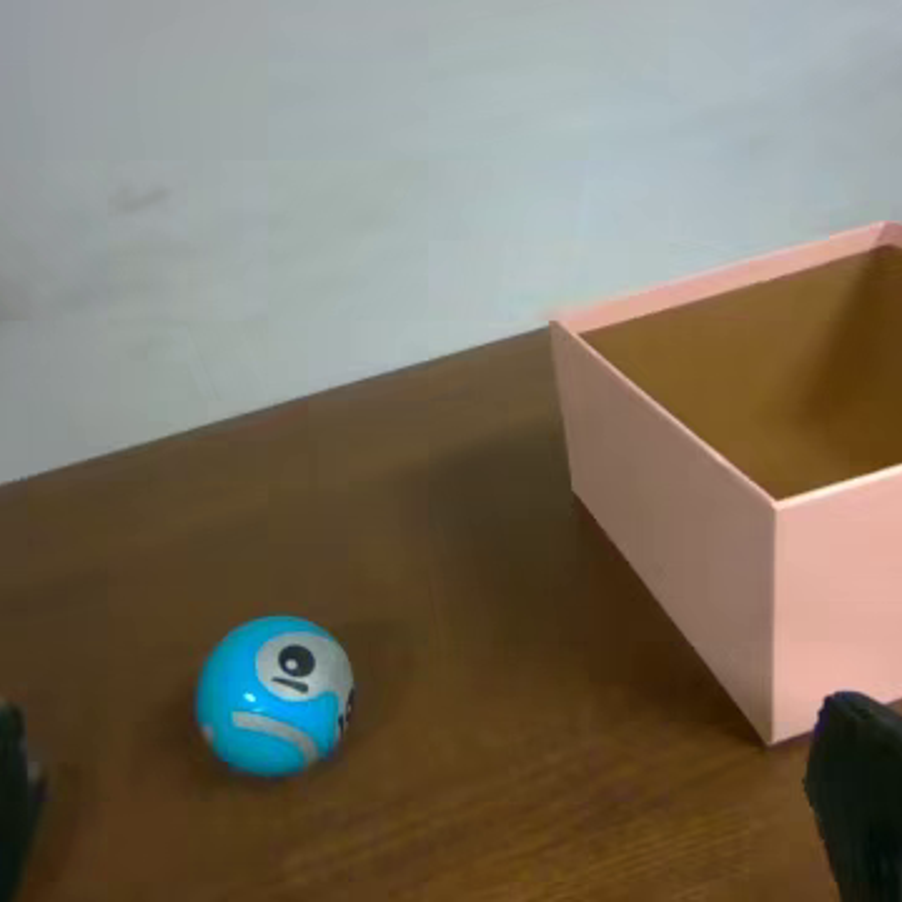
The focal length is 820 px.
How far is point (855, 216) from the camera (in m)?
0.67
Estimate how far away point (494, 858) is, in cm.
26.9
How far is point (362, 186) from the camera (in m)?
0.57
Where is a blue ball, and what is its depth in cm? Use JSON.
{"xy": [274, 697], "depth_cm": 28.5}
